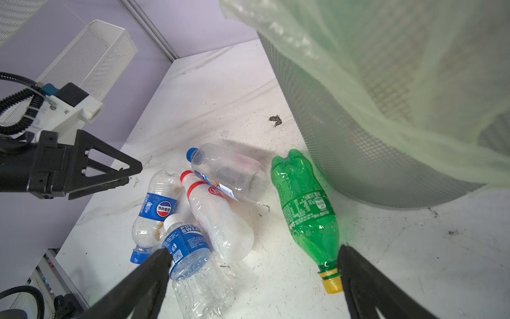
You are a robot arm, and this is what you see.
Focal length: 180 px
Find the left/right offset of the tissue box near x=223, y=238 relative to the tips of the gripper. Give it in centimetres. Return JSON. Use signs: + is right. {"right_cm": null}
